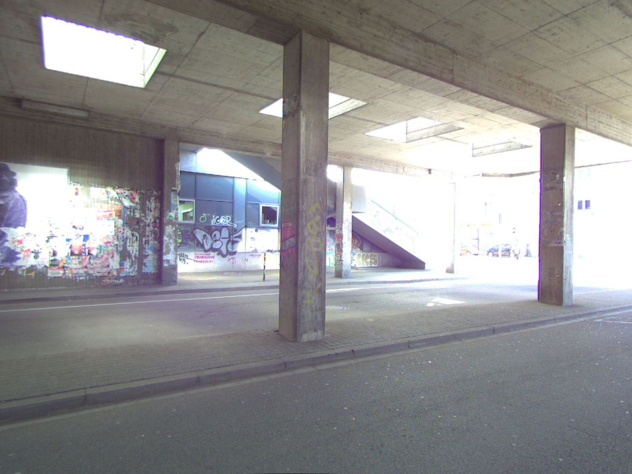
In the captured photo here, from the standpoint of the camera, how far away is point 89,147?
11.0 metres

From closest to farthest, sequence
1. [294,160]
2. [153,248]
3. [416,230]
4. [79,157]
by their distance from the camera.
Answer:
[294,160], [79,157], [153,248], [416,230]

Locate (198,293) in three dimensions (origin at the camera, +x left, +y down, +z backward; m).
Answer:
(3.26, 1.51, -10.62)

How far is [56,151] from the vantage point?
10.6 m

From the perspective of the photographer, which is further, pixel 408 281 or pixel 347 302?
pixel 408 281

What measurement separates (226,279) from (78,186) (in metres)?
5.32

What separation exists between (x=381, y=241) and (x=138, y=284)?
1315cm

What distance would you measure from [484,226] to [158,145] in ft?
167

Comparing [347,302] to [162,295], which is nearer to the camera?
[347,302]

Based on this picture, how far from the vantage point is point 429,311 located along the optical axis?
7.49m

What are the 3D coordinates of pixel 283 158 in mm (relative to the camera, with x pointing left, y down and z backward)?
(454, -1037, -5387)

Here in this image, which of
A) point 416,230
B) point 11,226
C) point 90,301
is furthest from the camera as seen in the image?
point 416,230

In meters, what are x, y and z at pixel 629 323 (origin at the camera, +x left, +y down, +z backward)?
(-5.77, 1.53, -7.46)

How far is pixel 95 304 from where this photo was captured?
838cm

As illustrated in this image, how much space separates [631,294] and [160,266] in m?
13.6

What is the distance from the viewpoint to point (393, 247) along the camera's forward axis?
21500 mm

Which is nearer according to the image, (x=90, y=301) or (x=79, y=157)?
(x=90, y=301)

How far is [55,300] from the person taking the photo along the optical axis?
8941 millimetres

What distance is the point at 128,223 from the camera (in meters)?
11.6

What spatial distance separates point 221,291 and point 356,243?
37.4 ft

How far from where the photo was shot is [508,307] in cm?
824

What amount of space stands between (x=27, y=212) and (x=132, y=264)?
3.03m

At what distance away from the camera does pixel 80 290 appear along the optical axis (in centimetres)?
1000
